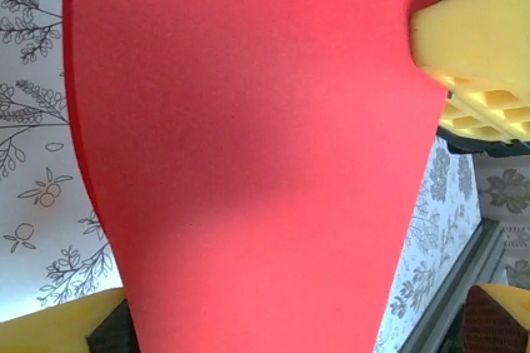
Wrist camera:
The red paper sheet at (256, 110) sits 1.6 in from the gripper's fingertips.
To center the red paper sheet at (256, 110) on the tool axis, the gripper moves 0.4 in left and 1.3 in up.
